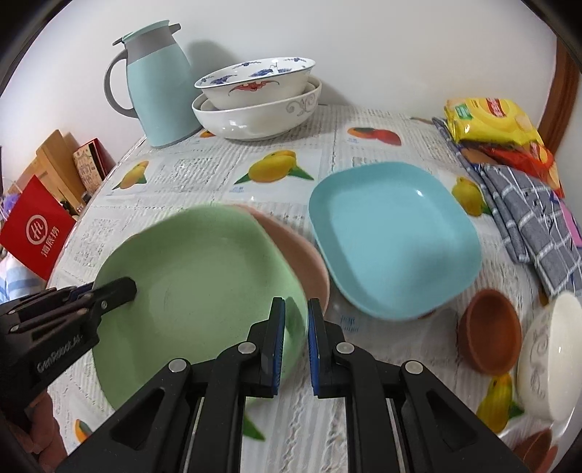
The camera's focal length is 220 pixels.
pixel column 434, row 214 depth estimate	18.6 cm
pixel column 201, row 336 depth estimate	13.7 cm
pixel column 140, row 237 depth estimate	14.7 cm
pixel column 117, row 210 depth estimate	24.6 cm
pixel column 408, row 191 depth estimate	20.2 cm
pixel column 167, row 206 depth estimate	23.5 cm
